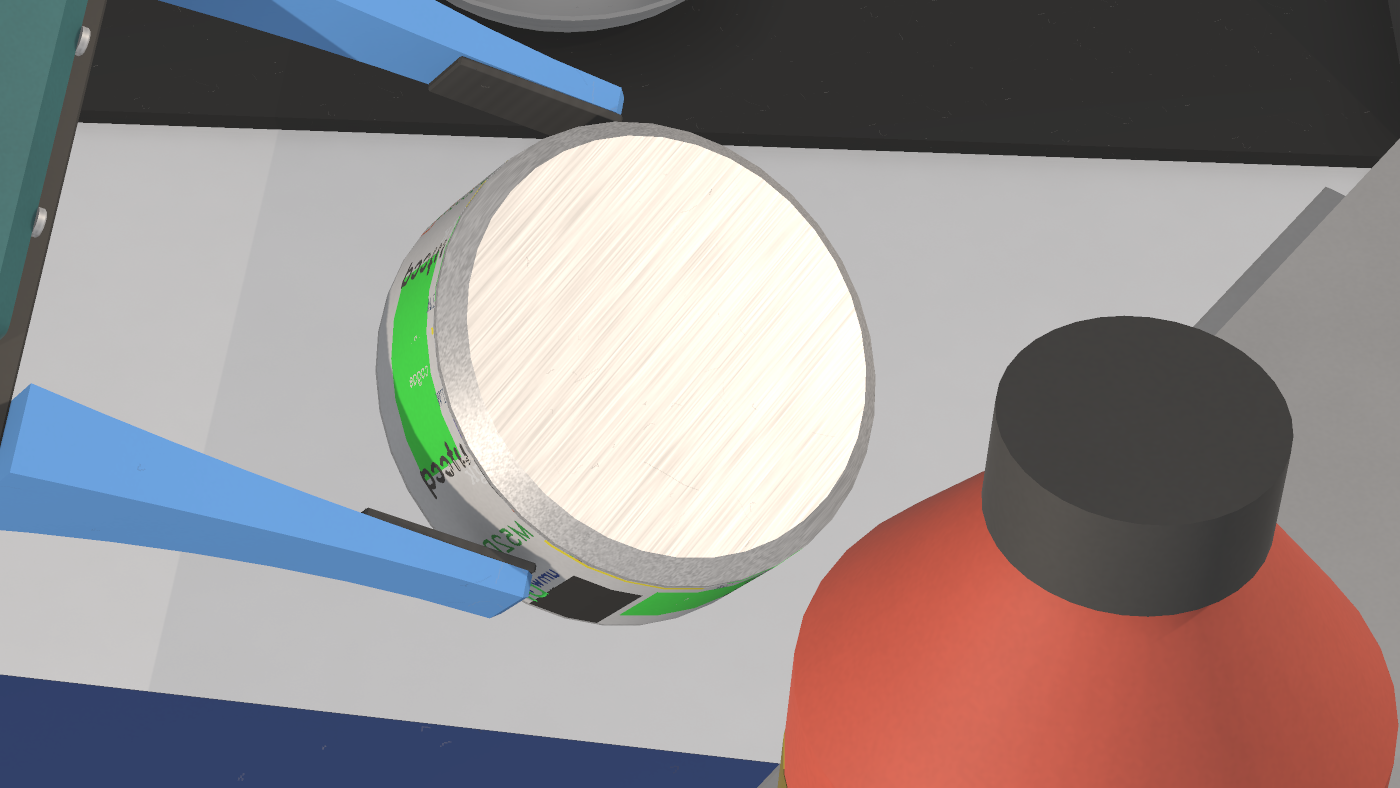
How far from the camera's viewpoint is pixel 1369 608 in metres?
0.68

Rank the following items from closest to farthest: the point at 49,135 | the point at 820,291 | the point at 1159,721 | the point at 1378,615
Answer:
the point at 1159,721, the point at 1378,615, the point at 49,135, the point at 820,291

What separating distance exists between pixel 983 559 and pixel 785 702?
58.16 inches

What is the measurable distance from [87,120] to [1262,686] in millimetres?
1727

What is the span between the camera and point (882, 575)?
53.4 centimetres

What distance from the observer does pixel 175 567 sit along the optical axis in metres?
2.02

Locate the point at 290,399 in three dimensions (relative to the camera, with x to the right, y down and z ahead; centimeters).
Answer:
(-16.8, 0.2, 209.6)

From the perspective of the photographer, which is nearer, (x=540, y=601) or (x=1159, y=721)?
(x=1159, y=721)

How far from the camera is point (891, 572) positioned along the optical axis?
0.53m

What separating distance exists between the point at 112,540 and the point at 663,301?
4.14 inches

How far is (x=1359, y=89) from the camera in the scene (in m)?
2.27

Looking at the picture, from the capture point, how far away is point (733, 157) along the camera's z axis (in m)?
0.91

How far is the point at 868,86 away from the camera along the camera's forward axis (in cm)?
225.2

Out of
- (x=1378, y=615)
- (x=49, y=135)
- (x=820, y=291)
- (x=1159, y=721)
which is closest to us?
(x=1159, y=721)

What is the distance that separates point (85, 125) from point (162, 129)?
33 mm

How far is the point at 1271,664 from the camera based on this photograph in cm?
52.0

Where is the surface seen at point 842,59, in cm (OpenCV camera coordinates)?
(6.3, -14.8, 226.4)

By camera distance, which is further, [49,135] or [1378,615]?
[49,135]

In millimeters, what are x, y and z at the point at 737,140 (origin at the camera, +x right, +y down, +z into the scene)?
(16, -110, 2226)

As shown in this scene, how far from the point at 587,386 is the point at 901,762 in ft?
1.19

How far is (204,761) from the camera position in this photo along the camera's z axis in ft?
3.52

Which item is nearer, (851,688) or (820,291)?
(851,688)

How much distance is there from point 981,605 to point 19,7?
368mm
